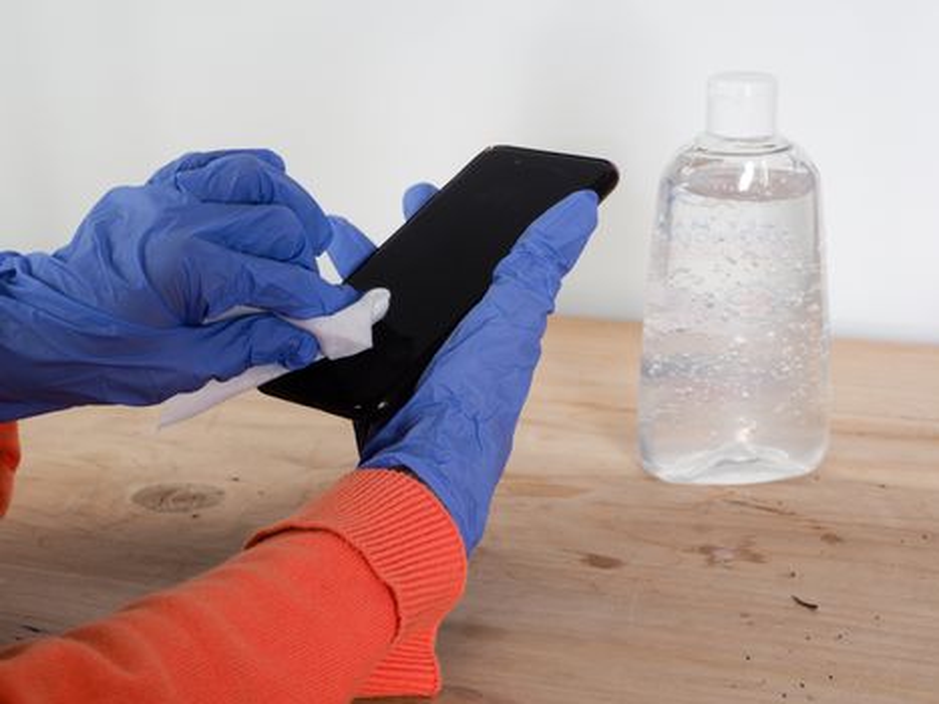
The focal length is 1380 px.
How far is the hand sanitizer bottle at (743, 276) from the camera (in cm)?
91.6
